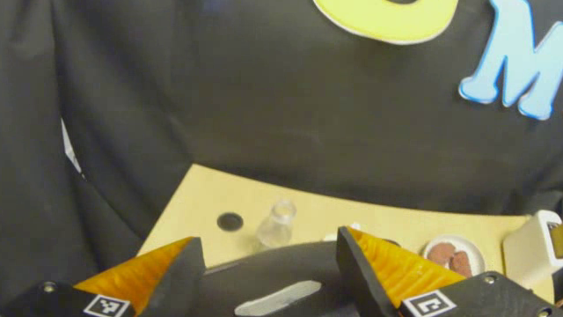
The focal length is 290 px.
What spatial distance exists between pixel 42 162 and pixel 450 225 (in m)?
1.123

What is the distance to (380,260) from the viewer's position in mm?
119

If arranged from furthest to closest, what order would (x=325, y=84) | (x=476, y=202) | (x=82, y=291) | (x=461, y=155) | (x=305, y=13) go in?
(x=476, y=202) → (x=461, y=155) → (x=325, y=84) → (x=305, y=13) → (x=82, y=291)

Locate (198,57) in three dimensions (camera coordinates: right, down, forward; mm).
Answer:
(-182, -244, 554)

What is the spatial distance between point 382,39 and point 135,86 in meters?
0.569

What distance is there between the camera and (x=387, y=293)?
0.091 m

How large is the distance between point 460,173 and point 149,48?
2.924 feet

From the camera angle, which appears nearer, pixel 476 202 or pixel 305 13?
pixel 305 13

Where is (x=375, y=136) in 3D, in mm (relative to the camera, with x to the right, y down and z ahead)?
(223, -53, 641)

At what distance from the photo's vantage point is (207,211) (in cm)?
63.4

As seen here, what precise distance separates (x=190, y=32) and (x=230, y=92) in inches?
7.03

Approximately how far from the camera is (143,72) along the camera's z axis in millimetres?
563

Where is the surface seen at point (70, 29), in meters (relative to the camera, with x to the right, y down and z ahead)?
(-0.483, -0.307, 0.440)

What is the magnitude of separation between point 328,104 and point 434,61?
262mm

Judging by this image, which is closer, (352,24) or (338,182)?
(352,24)

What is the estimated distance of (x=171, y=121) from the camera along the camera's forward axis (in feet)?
2.221

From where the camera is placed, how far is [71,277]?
671 mm

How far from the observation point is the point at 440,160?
0.675 meters

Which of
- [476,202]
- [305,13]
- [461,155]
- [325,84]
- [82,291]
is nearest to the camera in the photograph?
[82,291]

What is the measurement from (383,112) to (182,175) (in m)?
0.586

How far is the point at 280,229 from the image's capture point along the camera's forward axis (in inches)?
18.19

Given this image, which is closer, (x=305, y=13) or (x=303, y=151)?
(x=305, y=13)

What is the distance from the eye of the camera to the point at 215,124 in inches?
26.40
